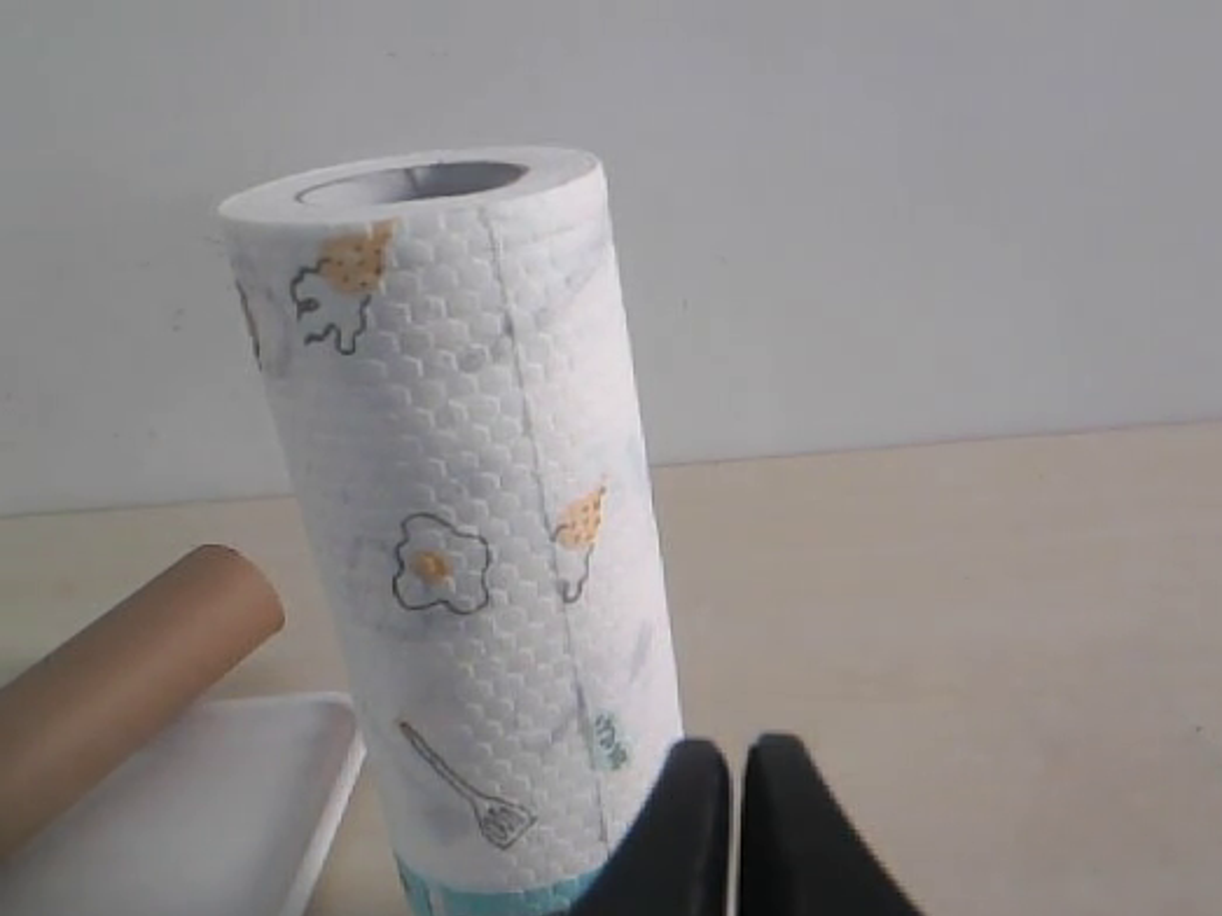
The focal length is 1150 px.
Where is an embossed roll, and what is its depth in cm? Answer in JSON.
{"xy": [433, 302], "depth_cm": 22.2}
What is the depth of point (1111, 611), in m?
0.526
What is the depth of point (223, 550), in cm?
51.4
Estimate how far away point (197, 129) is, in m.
0.613
